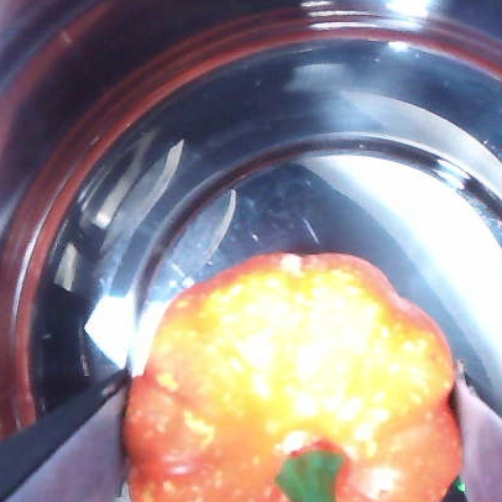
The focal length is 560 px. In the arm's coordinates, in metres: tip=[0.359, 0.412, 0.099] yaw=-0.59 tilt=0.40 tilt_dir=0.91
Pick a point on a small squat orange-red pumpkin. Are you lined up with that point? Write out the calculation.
Small squat orange-red pumpkin: at (294, 391)
Spot straight below the gripper: (291, 384)
Error right in the image ≈ -0.001 m
Error up in the image ≈ 0.003 m
Image right, in the arm's axes = (cos(yaw), sin(yaw)) = (cos(-0.59), sin(-0.59)) = (0.831, -0.556)
Image up, in the arm's axes = (-sin(yaw), cos(yaw)) = (0.556, 0.831)
Move = error right × image right + error up × image up = -0.001 × (0.831, -0.556) + 0.003 × (0.556, 0.831) = (0.001, 0.003) m
Goal = tip + move = (0.359, 0.412) + (0.001, 0.003) = (0.360, 0.415) m
Distance to move = √(0.001² + 0.003²) = 0.003 m
Lined up (within 0.02 m)? 0.003 < 0.02, so yes
